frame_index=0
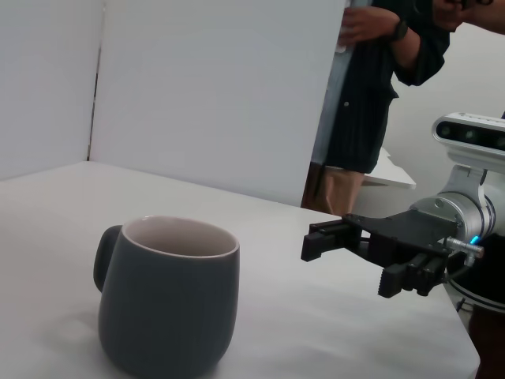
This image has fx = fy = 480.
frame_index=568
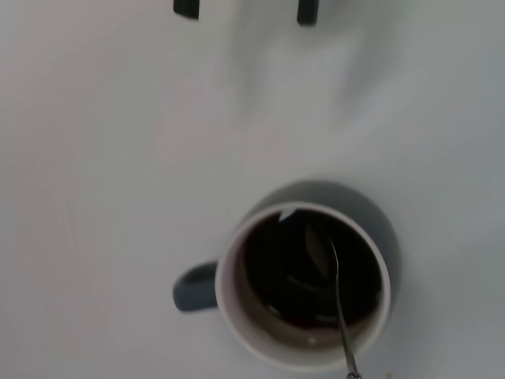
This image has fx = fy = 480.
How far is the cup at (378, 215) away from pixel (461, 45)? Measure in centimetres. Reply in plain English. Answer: Around 10.5 cm, point to point.
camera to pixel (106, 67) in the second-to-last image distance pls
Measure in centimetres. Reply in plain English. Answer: That's 83.4 cm.
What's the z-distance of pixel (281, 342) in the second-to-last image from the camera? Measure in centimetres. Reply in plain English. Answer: The depth is 37.9 cm.
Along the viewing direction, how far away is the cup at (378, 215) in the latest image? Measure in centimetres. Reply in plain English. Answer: Looks like 28.4 cm.
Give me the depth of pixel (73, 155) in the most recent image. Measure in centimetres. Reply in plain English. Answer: 33.4 cm from the camera.
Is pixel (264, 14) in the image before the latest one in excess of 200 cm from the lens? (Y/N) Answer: N
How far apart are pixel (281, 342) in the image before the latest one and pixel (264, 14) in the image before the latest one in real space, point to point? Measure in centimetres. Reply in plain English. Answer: It's about 55.0 cm.
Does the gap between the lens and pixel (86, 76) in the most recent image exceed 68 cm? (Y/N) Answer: N
